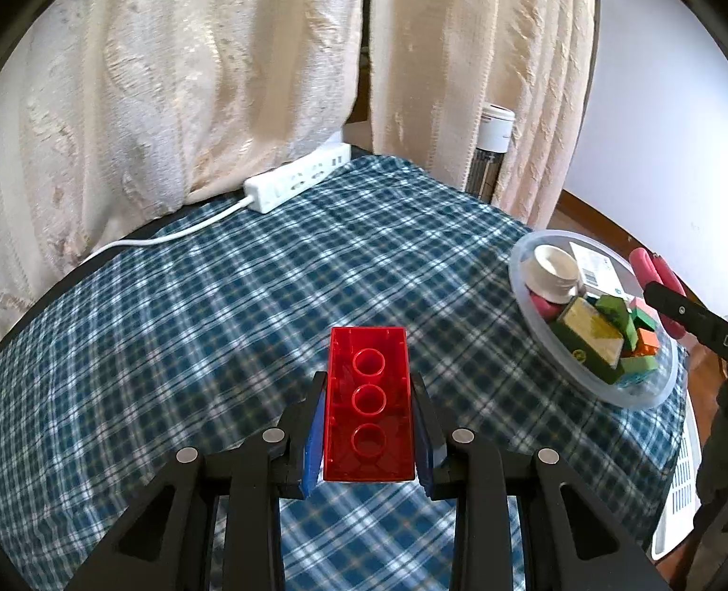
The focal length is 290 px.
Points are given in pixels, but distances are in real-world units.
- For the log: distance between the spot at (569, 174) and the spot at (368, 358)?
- roughly 104.3 inches
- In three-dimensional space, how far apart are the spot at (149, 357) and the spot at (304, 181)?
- About 11.7 inches apart.
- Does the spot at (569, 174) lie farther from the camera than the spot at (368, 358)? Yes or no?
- Yes.
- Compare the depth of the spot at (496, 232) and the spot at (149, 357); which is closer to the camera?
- Pretty sure it's the spot at (149, 357).
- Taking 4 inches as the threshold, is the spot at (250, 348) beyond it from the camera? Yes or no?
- Yes.
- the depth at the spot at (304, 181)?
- Roughly 14.9 inches.
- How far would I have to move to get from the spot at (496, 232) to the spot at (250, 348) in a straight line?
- Roughly 11.8 inches in a straight line.
